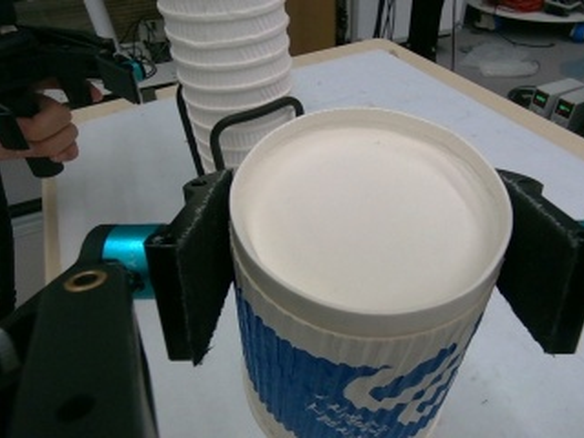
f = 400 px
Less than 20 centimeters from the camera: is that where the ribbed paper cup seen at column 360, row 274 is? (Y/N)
Y
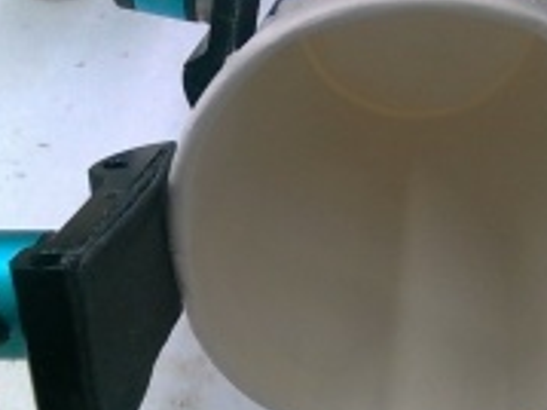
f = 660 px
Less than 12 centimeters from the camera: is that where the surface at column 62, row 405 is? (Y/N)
Y
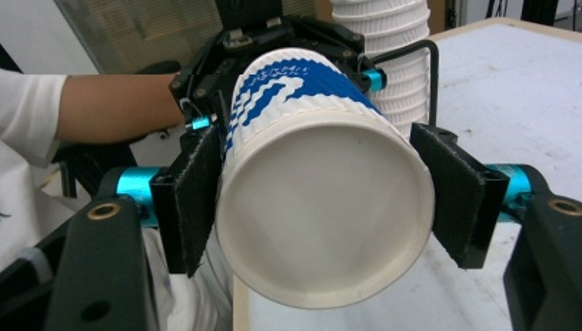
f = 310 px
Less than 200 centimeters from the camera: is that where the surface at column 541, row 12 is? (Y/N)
Y
